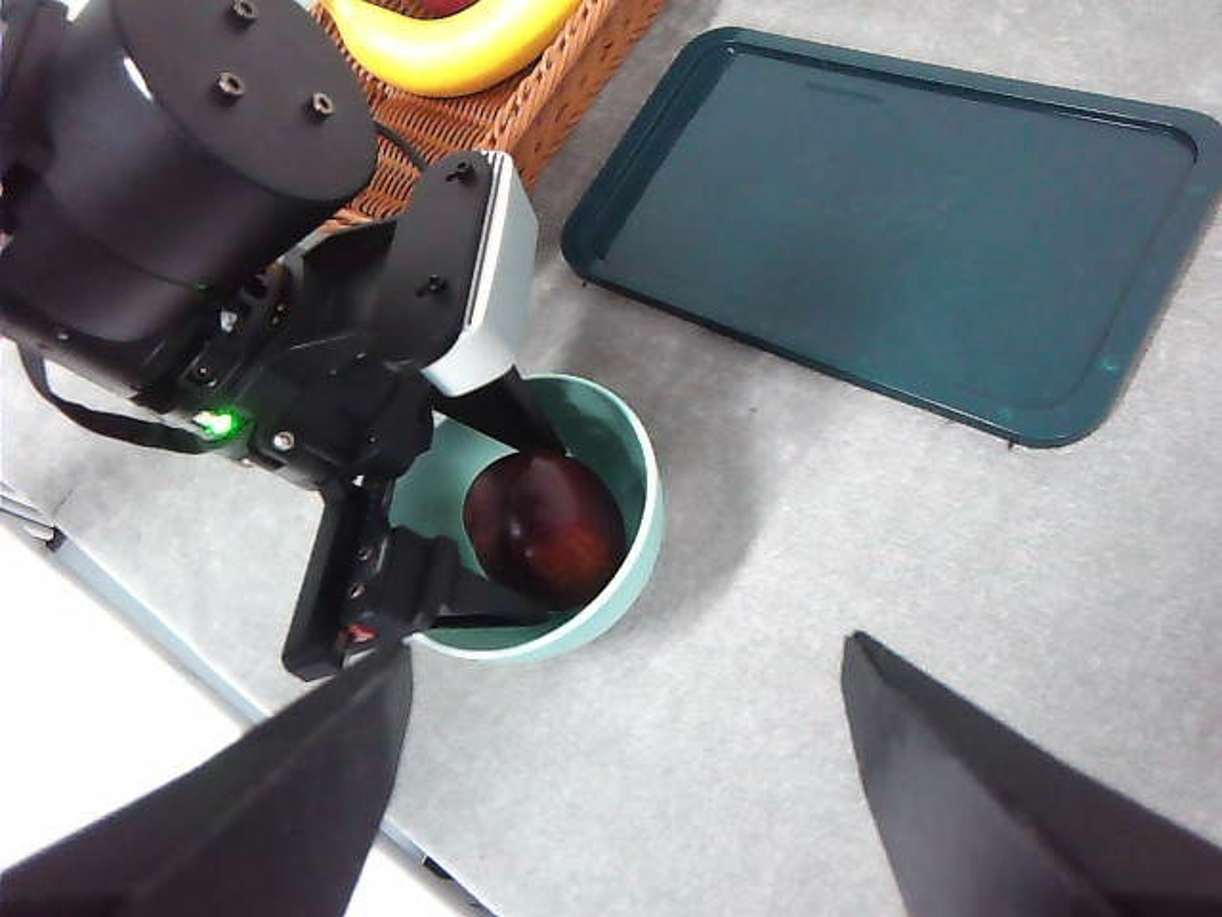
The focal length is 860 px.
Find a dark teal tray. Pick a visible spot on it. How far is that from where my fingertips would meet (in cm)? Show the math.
Where the fingertips would meet: at (633, 663), depth ~ 12.3 cm
Dark teal tray: at (915, 230), depth ~ 38.2 cm
Forward = object depth - fingertip depth = 38.2 - 12.3 = 25.9 cm
Right of the fingertips ~ 12.7 cm
Down from the fingertips ~ -13.0 cm
Distance = sqrt(forward**2 + right**2 + down**2) = sqrt(25.9**2 + 12.7**2 + (-13.0)**2) = 31.6 cm
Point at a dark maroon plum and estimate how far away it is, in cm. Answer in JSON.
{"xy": [545, 526], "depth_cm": 31.2}
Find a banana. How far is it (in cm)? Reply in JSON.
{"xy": [447, 39], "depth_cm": 47.0}
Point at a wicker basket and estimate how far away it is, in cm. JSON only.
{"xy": [573, 79], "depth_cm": 45.0}
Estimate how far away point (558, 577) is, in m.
0.316
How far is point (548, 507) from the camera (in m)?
0.314
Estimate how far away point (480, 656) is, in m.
0.295
